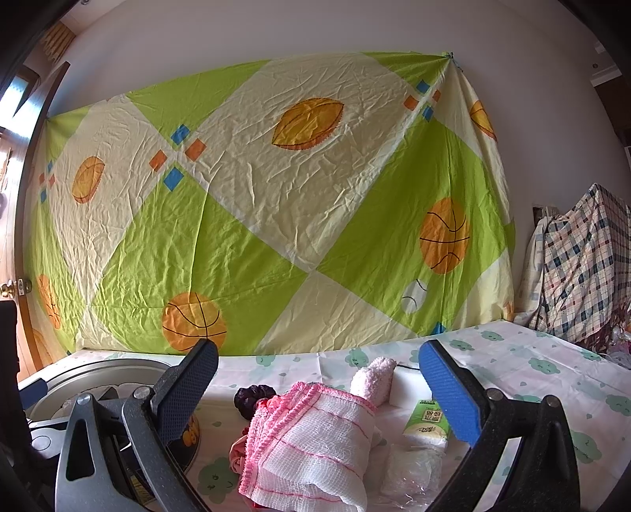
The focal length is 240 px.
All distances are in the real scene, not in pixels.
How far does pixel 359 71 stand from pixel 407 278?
486mm

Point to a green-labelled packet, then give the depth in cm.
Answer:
(428, 423), 19.3 cm

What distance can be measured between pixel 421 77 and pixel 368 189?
1.223ft

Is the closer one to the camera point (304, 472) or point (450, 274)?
point (304, 472)

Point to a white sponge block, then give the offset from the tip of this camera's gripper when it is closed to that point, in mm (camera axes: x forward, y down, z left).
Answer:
(408,388), offset (126, 106, -109)

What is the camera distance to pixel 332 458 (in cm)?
14.2

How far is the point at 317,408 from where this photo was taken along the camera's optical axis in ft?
0.619

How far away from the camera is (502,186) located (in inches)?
17.26

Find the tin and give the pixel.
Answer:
[95,370]

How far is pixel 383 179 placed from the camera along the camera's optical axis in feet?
1.410

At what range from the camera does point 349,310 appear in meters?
0.480

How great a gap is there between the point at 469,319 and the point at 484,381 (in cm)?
25.2

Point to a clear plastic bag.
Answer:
(412, 467)

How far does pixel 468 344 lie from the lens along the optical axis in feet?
1.325

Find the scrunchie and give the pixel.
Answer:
(252,398)

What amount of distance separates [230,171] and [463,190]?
1.626 feet

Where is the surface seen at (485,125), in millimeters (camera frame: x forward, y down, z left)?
(430, -381, -435)

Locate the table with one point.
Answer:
[532, 362]

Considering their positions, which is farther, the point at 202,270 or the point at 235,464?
the point at 202,270

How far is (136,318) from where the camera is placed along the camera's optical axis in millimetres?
411

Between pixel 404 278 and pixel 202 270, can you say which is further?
pixel 404 278

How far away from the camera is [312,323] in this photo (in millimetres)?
475

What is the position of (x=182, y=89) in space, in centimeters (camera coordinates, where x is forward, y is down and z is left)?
(36.8, -41.6, 30.9)
